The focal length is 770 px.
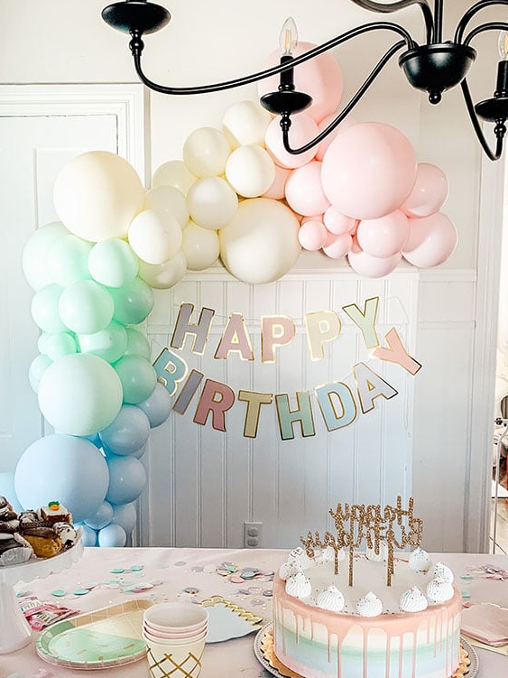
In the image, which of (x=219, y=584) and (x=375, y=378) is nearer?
(x=219, y=584)

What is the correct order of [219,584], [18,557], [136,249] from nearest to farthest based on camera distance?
[18,557] < [219,584] < [136,249]

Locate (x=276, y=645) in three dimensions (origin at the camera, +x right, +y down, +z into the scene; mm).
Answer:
(39, 527, 1331)

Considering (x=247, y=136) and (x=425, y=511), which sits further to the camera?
(x=425, y=511)

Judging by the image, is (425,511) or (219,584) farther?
(425,511)

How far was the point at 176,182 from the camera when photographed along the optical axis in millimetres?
2674

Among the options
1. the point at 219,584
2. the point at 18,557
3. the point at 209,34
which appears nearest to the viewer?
the point at 18,557

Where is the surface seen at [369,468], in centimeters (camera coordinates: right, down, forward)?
(46, 52, 312)

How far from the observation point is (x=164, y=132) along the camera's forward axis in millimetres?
3043

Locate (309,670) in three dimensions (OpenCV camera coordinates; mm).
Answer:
(91, 539, 1263)

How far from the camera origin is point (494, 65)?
332 cm

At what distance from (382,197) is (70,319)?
1.05 meters

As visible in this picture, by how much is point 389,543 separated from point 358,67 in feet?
7.13

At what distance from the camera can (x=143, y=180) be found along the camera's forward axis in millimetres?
3082

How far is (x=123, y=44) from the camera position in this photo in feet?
9.94

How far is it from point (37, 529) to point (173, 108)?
2043 mm

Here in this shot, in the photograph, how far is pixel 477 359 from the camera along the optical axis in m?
3.38

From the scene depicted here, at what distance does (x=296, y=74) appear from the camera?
2.58m

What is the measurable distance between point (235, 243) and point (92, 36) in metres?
1.09

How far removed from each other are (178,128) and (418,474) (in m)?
1.77

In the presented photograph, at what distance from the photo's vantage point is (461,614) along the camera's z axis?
1512 mm

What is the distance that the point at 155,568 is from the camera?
5.78ft

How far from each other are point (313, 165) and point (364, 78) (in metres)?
0.62
